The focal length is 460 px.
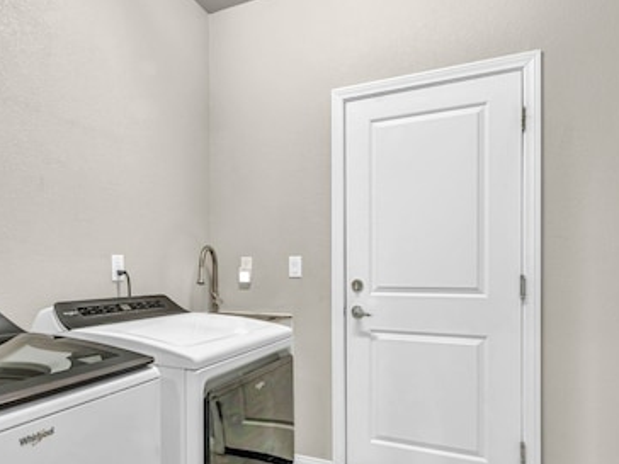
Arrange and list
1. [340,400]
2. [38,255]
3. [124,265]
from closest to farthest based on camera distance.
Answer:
[38,255] < [124,265] < [340,400]

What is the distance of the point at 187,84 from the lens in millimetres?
2641

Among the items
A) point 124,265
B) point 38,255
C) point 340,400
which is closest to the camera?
point 38,255

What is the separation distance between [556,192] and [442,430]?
1216 mm

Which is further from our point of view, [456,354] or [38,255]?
[456,354]

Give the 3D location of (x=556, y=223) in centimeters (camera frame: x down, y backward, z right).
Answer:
(-2, -219, 106)

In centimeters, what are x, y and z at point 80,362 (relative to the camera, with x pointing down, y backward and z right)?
(31, -99, -54)

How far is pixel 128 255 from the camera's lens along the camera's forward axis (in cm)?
207

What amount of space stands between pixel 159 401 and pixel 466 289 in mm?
1662

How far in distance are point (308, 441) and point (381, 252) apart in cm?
112

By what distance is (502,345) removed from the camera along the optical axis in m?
2.23

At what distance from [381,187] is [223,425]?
155cm

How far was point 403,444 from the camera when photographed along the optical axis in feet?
7.70

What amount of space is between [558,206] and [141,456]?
1.99 meters

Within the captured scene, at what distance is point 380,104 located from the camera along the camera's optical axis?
8.25 ft

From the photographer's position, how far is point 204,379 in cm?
122

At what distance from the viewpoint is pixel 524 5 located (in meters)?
2.32

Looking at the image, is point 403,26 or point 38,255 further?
point 403,26

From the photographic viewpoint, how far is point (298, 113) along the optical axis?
2.68 meters

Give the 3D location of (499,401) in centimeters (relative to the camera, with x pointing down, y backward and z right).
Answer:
(80, -221, 86)

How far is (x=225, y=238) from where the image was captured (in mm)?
2758

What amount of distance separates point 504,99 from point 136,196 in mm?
1766

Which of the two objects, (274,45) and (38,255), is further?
(274,45)
